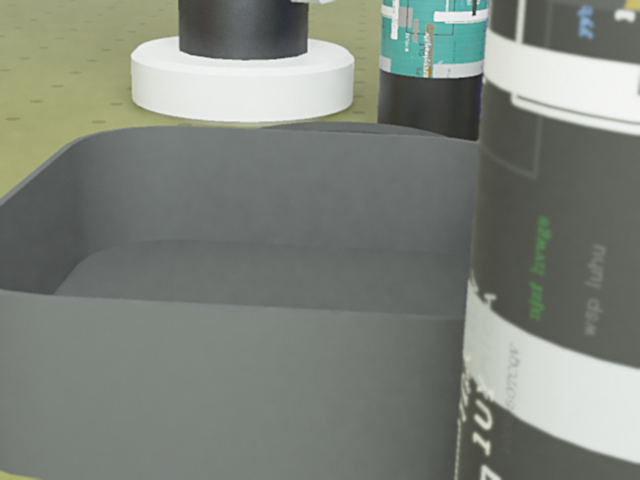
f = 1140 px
depth at the spot at (383,254):
0.462 meters.
far object the bin located at (236,360) vs the spot at (621,472):
The bin located at (236,360).
range to the spot at (30,163):
0.592 meters.
viewer distance to the spot at (47,279):
0.403 meters.
measured distance the bin located at (236,360) to the spot at (621,472):
0.109 meters.
the spot at (136,166) depth (from camera):
0.459 meters.
